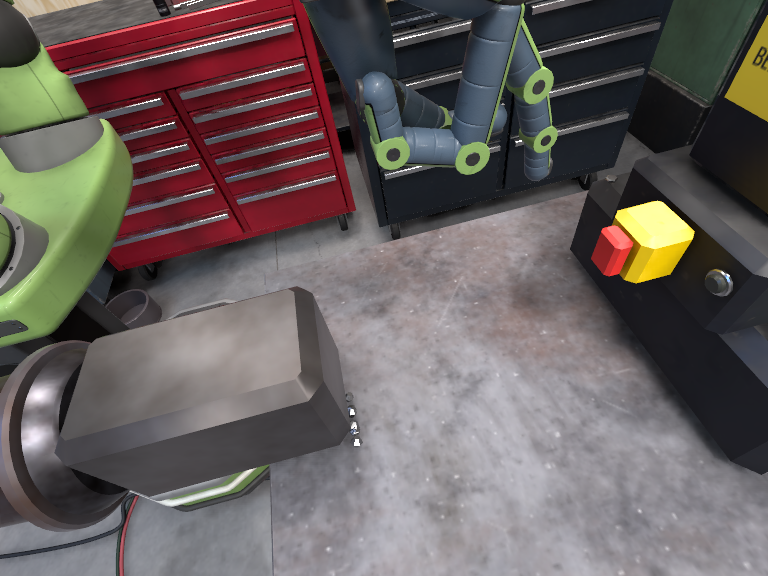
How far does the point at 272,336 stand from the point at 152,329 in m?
0.12

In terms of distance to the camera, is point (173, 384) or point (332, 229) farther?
point (332, 229)

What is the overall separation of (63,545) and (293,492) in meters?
1.31

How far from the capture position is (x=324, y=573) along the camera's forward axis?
1.129 ft

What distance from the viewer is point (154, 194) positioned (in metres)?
1.51

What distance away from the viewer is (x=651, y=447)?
14.56 inches

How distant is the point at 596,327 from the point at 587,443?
137 mm

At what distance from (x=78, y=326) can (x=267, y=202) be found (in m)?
0.86

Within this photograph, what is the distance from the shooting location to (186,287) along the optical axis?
1823 mm

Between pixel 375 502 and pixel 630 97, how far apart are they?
1.69 metres

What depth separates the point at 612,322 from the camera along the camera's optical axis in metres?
0.46

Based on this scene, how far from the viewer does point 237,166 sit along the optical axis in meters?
1.50

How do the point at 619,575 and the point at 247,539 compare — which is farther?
the point at 247,539

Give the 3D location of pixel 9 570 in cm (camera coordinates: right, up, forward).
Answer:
(-111.2, -83.9, 117.7)

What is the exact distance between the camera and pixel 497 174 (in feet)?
5.25

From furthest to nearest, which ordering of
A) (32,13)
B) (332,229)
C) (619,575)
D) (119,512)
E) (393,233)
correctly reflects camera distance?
(32,13)
(332,229)
(393,233)
(119,512)
(619,575)

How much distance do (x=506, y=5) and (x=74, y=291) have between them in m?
0.70

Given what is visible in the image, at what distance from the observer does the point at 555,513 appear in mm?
348

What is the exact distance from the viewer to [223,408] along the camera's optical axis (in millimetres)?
311

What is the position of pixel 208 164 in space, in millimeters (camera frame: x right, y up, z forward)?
(-657, 462, 1483)

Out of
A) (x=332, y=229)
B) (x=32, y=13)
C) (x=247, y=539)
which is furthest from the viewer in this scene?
(x=32, y=13)

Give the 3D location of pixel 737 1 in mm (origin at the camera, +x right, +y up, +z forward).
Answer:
(1270, 1030, 1425)

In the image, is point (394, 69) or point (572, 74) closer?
point (394, 69)
